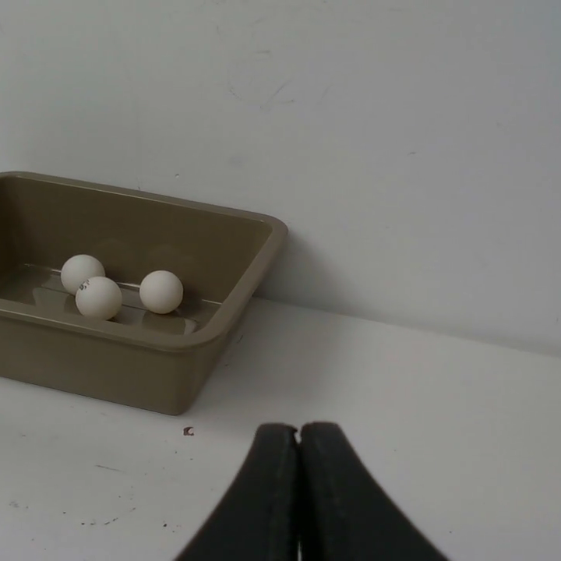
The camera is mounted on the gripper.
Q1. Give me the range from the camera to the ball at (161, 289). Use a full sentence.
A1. In camera coordinates, the ball at (161, 289) has a depth of 64.7 centimetres.

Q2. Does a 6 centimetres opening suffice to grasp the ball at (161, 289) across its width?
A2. yes

